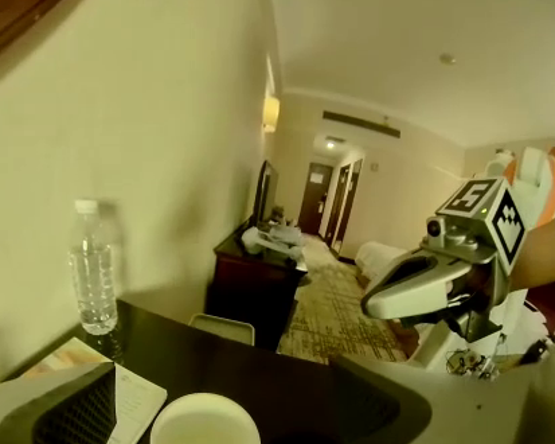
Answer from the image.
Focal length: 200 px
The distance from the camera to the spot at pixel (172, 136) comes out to 0.50 metres.
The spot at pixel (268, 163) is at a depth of 1.22 metres.
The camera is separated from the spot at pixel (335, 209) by 4.56 metres.
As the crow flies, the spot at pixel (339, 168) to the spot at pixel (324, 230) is 1.38 metres.
